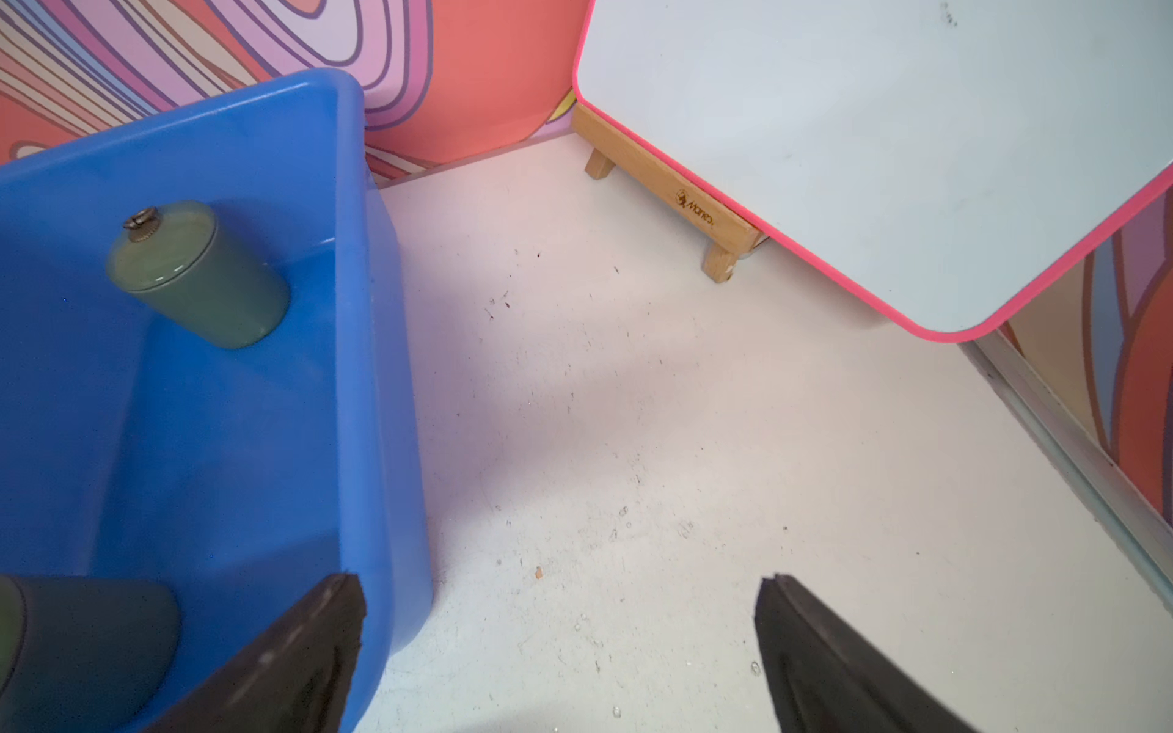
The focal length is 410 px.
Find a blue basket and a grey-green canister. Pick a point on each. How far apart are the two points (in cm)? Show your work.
Blue basket: at (205, 469), depth ≈ 31.4 cm
Grey-green canister: at (177, 261), depth ≈ 29.4 cm
Offset in the image plane ≈ 14.4 cm
Depth offset = 31.4 − 29.4 = 2.0 cm
Straight-line distance = √(offset in the image plane² + depth offset²) = √(14.4² + 2.0²) = 14.5 cm
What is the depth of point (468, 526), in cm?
27.3
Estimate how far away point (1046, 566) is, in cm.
22.7
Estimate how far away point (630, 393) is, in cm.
30.1
